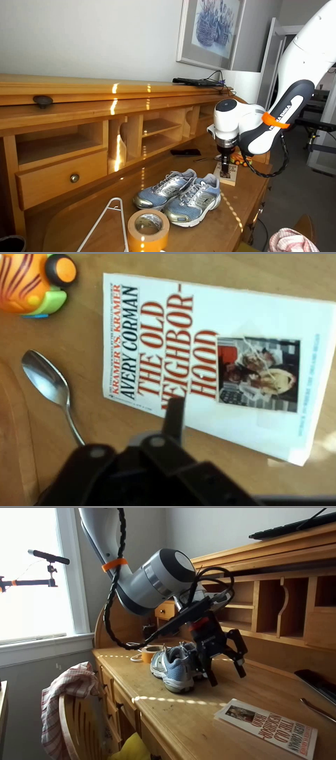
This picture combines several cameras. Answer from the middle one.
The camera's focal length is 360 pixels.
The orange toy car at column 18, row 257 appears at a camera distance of 29.9 cm.
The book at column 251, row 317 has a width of 10.6 cm.
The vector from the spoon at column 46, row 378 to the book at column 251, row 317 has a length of 22.6 cm.
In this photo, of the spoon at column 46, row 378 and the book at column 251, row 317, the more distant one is the spoon.
